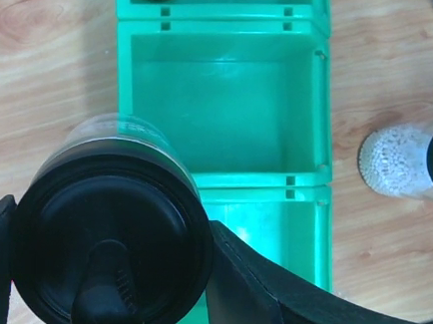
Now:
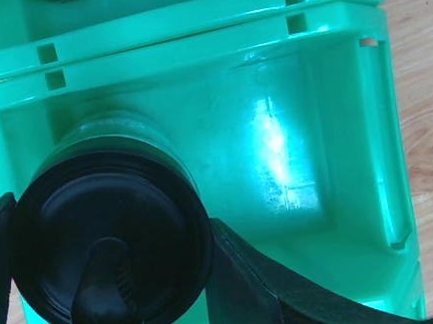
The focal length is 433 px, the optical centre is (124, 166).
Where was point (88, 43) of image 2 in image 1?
[186, 11]
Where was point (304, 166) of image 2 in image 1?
[273, 129]
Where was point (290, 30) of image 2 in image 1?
[284, 29]
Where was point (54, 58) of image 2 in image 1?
[168, 14]
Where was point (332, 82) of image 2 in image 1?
[297, 76]
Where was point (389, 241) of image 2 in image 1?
[316, 163]
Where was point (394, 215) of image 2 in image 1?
[321, 149]
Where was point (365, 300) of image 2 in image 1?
[301, 174]
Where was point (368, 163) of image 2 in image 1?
[310, 119]
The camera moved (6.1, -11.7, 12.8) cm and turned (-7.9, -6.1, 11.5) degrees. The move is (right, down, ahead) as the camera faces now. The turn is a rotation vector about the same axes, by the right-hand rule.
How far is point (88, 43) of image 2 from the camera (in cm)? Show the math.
In image 1: (186, 11)
Lens distortion: small
With the camera's turn undone = (186, 11) rotated by (7.9, 6.1, -11.5) degrees = (198, -79)
Parallax in y = -79 - 43 = -122 px
Pixels from centre = -79 - 166 = -245 px
Depth = (focal length * move down - pixels from centre * move ahead) / parallax = (433 * (-11.7) - (-245) * 12.8) / (-122) = (-5066.1 - (-3136)) / (-122) = -1930.1 / (-122) = 15.8 cm
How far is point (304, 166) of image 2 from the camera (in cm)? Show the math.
In image 1: (273, 129)
Lens distortion: small
With the camera's turn undone = (273, 129) rotated by (7.9, 6.1, -11.5) degrees = (314, 29)
Parallax in y = 29 - 166 = -137 px
Pixels from centre = 29 - 166 = -137 px
Depth = (focal length * move down - pixels from centre * move ahead) / parallax = (433 * (-11.7) - (-137) * 12.8) / (-137) = (-5066.1 - (-1753.6)) / (-137) = -3312.5 / (-137) = 24.2 cm
